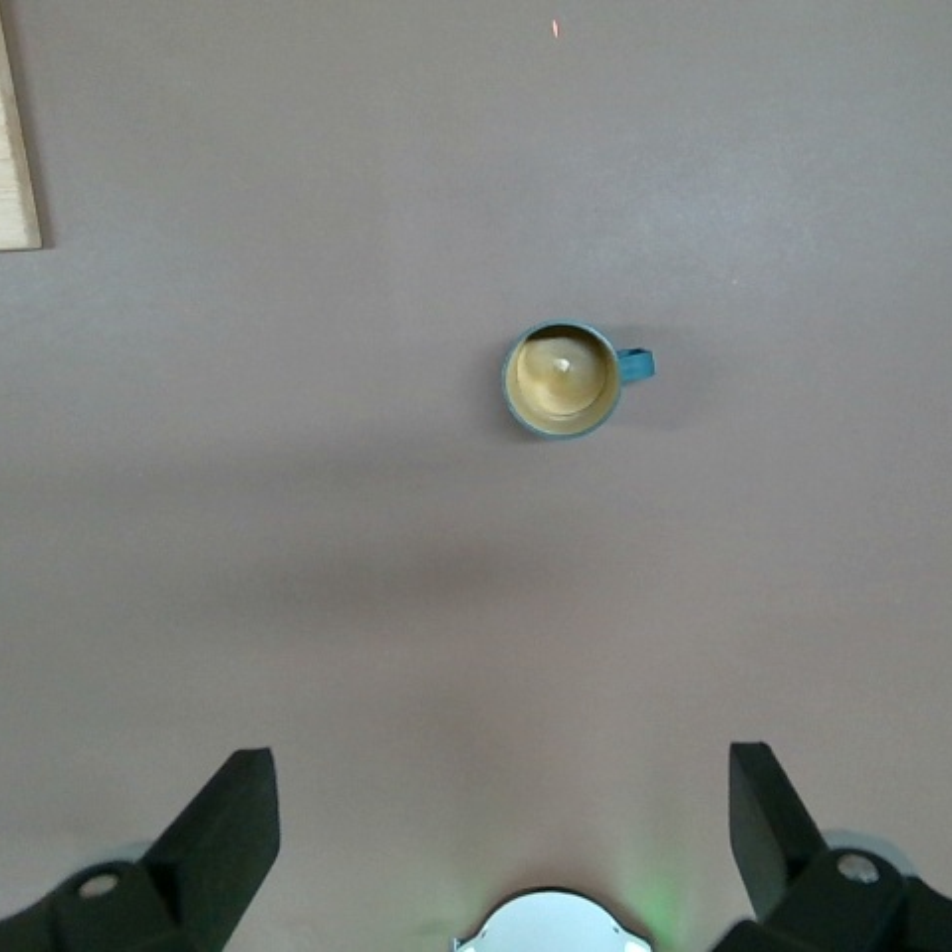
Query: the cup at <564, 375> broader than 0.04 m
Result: yes
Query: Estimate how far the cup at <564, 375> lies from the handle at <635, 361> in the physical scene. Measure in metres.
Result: 0.06 m
